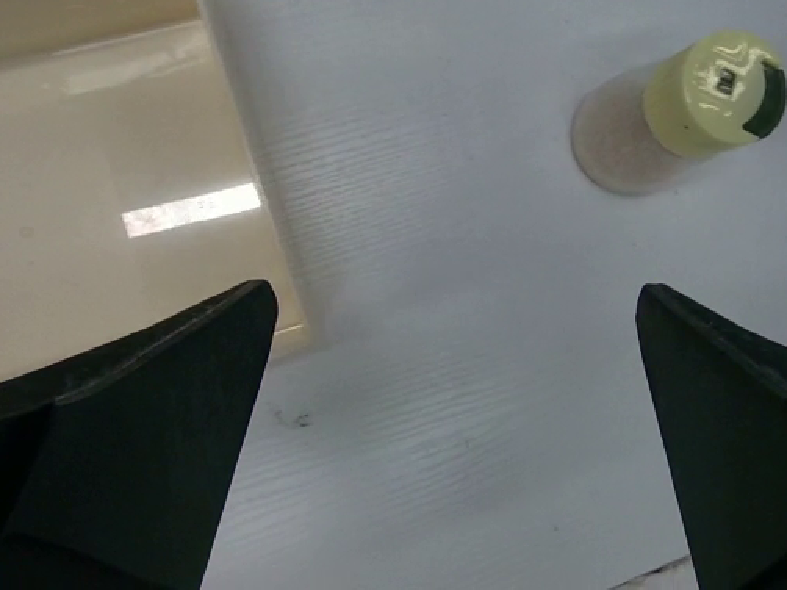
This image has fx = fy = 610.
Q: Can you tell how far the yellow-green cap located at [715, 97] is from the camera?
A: 0.232m
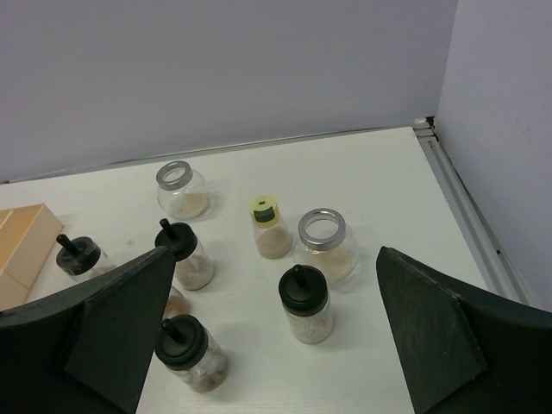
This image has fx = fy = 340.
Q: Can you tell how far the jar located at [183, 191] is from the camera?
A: 0.646m
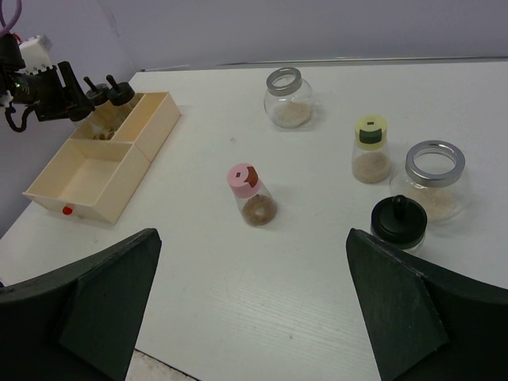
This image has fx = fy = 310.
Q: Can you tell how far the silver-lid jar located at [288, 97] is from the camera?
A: 0.597m
